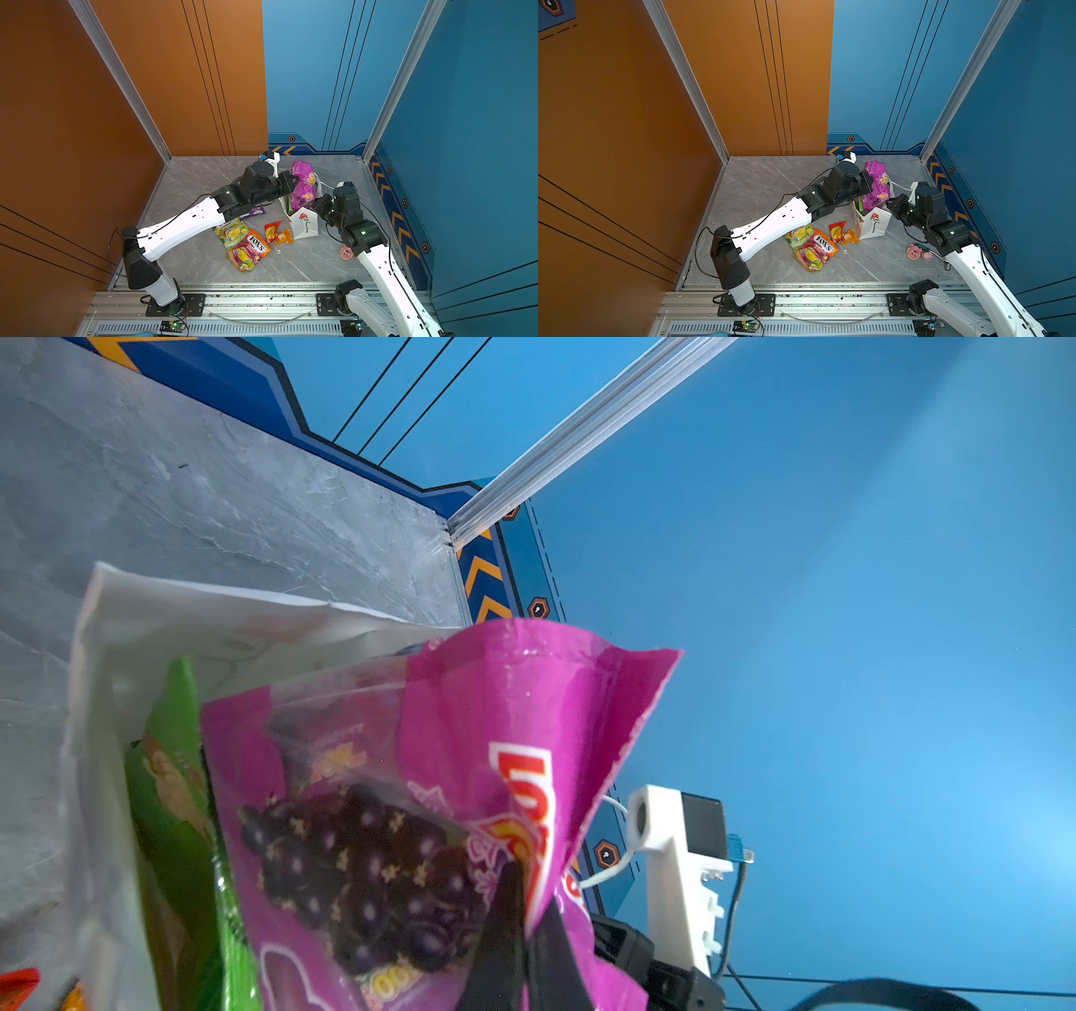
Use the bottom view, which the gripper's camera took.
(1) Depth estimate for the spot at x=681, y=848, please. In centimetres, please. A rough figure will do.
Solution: The depth is 20 centimetres.
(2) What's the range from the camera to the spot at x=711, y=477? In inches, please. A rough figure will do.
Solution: I'd say 20 inches.
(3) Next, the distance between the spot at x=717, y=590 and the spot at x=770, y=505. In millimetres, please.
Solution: Approximately 111 millimetres.
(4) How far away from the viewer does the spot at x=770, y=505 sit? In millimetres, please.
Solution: Its depth is about 477 millimetres.
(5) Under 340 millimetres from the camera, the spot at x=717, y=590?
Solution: no
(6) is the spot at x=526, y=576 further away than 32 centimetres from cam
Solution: yes
